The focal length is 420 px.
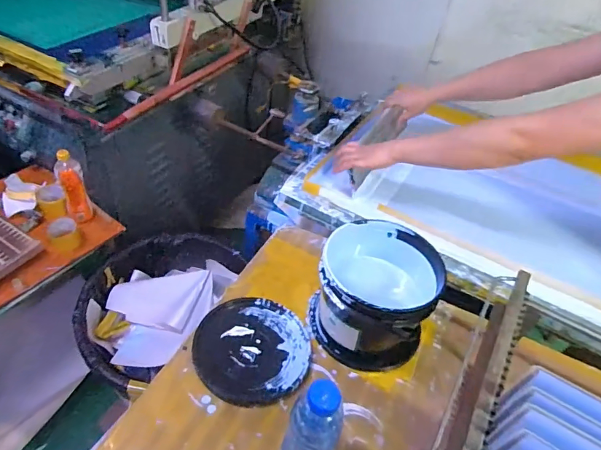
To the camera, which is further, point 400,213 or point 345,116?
point 345,116

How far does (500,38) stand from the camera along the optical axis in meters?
1.759

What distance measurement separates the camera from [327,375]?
755mm

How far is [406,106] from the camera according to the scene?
1.385 m

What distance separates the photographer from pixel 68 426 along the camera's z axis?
132.0cm

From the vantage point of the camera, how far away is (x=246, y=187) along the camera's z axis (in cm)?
204.6

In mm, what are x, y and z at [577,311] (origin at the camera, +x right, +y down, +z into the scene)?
(609, 191, 991)

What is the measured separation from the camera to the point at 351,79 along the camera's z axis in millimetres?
2159

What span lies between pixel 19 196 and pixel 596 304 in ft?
5.316

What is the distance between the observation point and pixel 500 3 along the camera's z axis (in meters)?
1.689

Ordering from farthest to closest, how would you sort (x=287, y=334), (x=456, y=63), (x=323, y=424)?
(x=456, y=63) > (x=287, y=334) > (x=323, y=424)

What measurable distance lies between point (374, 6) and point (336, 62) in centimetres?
31.1

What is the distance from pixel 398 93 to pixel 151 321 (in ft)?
3.428

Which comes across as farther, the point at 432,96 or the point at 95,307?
the point at 432,96

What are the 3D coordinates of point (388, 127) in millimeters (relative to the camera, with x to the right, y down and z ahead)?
(257, -287, 1264)

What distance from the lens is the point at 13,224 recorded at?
114.2cm

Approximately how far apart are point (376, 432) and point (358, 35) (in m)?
1.833

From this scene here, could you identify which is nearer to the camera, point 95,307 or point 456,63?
point 95,307

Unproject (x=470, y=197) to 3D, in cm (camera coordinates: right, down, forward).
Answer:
(45.8, -7.5, 118.8)

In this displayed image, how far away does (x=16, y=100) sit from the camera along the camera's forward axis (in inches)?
48.65

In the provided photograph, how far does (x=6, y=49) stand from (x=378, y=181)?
44.64 inches

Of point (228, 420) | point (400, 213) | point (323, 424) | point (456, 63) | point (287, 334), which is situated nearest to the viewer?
point (323, 424)

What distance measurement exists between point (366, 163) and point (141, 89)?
0.785 metres
